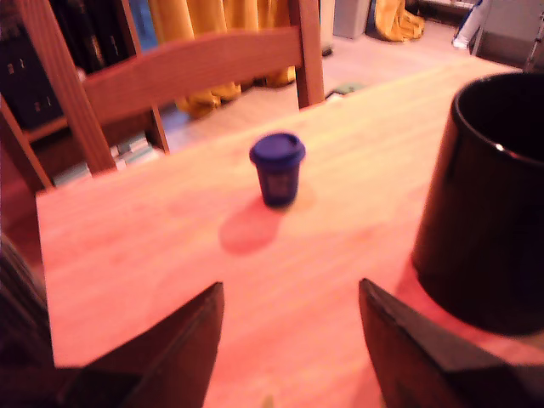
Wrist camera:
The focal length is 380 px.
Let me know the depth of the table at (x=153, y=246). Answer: In camera coordinates, the table at (x=153, y=246) has a depth of 23.9cm.
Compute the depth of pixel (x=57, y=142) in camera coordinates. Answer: The estimated depth of pixel (x=57, y=142) from the camera is 105.8cm.
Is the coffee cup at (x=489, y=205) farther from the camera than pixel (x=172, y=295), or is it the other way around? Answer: When the coffee cup at (x=489, y=205) and pixel (x=172, y=295) are compared by camera distance, the farther is pixel (x=172, y=295).
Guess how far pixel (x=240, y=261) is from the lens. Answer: Relative to the camera, pixel (x=240, y=261) sits at a depth of 22.9cm.
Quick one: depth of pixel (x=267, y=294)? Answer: The camera sees pixel (x=267, y=294) at a depth of 21.2cm.
